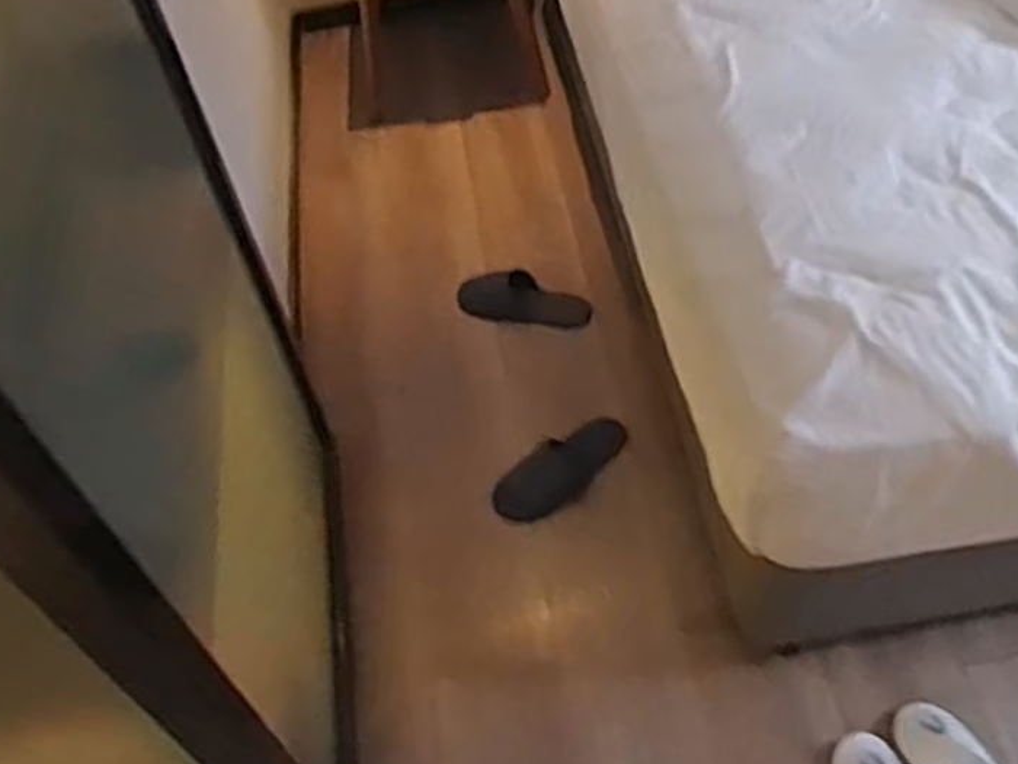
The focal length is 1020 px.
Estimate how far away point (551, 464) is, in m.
1.748
